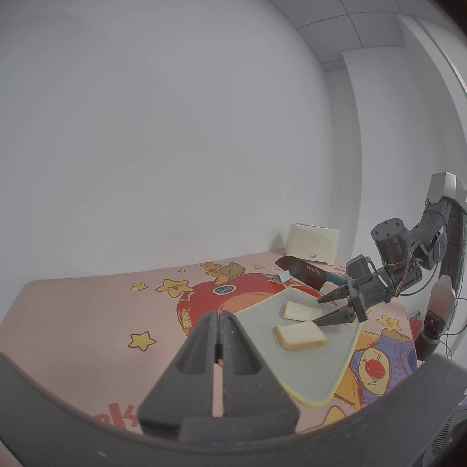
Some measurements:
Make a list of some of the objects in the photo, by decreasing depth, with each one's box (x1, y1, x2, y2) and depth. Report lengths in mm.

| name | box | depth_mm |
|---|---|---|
| white toaster | [285, 223, 340, 265] | 651 |
| black knife | [275, 256, 346, 291] | 410 |
| white bread slice | [282, 301, 323, 321] | 276 |
| white bread slice | [274, 321, 328, 350] | 205 |

